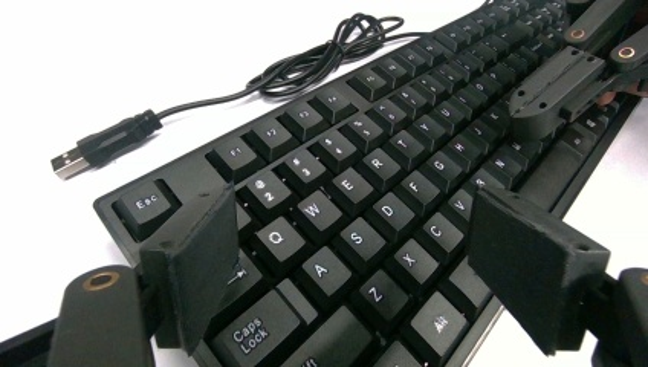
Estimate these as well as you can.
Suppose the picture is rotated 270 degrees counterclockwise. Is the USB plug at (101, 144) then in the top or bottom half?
Top
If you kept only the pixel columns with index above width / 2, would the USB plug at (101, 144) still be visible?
No
